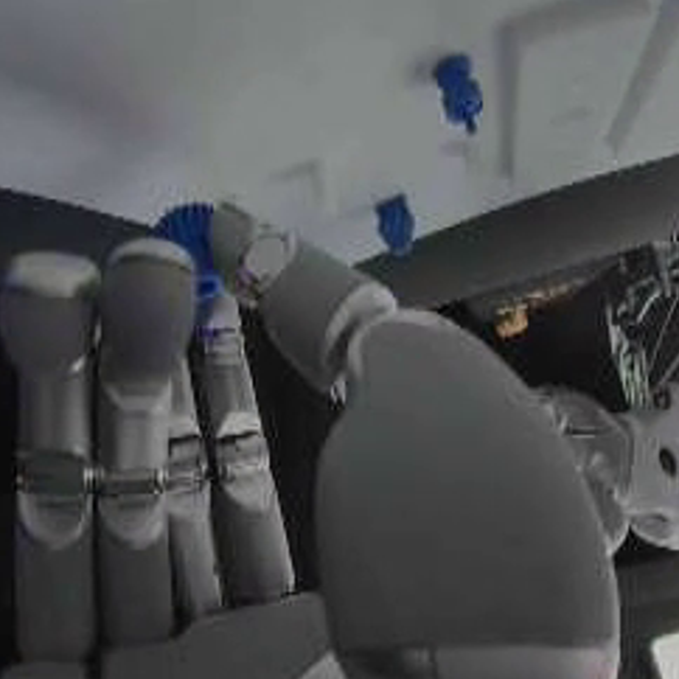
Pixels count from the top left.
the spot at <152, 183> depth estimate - 13.5cm
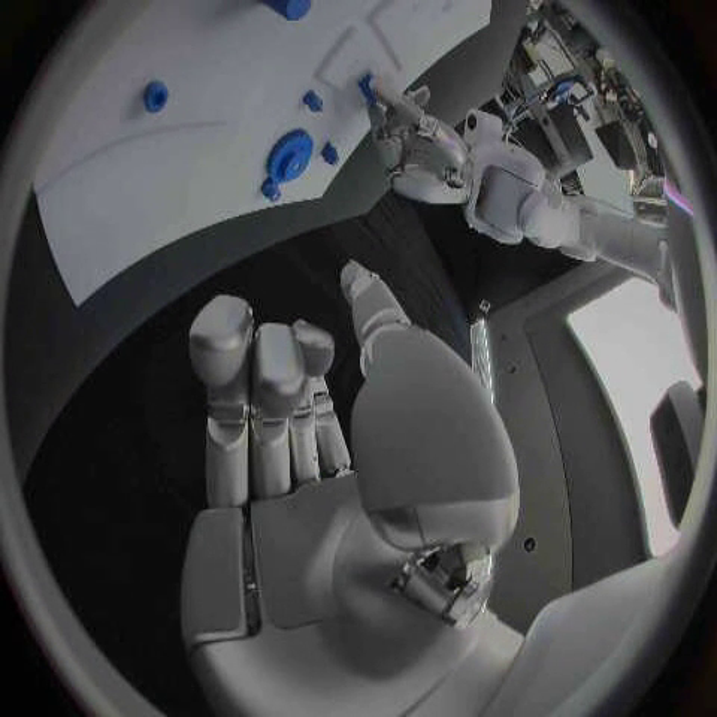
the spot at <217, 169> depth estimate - 12.9cm
